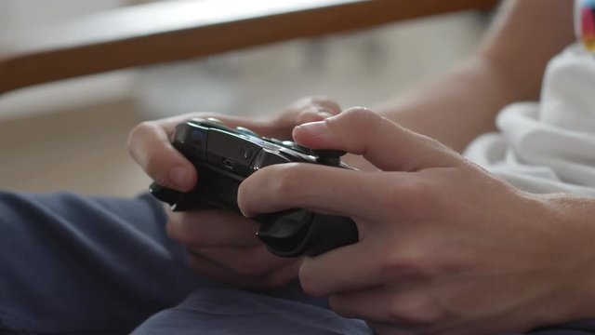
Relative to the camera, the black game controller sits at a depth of 77.2 cm.
